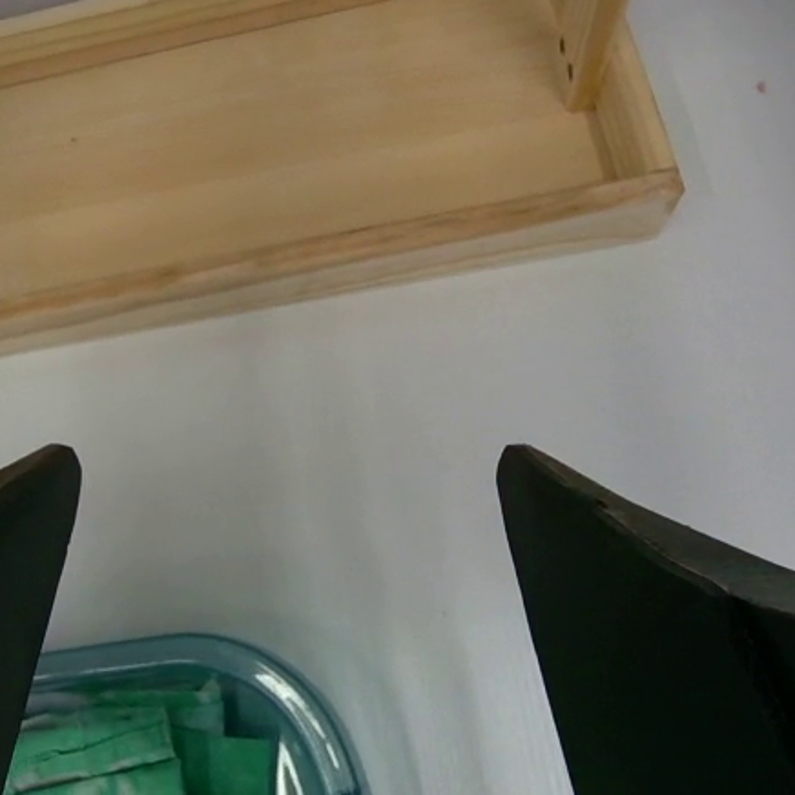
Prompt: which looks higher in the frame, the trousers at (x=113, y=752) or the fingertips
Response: The fingertips.

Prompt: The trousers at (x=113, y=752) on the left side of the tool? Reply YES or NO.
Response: YES.

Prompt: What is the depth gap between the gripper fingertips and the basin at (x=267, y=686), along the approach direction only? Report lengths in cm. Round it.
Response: Around 1 cm.

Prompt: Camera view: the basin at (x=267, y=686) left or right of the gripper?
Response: Left.

